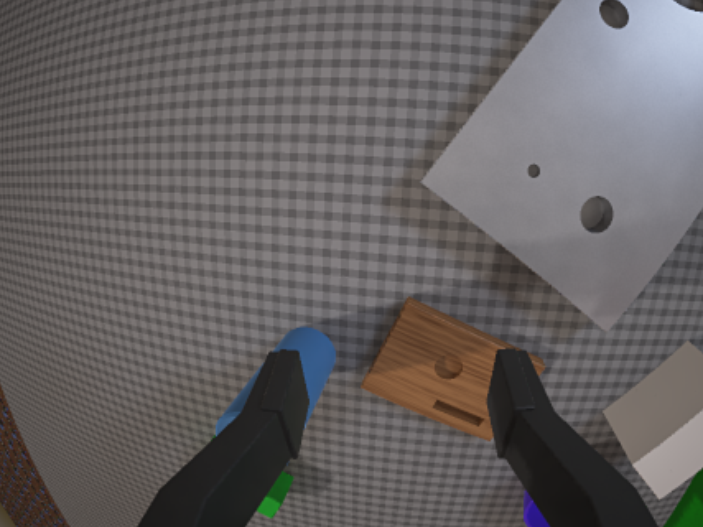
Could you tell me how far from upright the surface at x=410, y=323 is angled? 90°
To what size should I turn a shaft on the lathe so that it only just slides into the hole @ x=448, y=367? 14 millimetres
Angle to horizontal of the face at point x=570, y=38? 0°
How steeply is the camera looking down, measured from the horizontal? 70°
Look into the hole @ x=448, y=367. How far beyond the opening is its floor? 4 millimetres
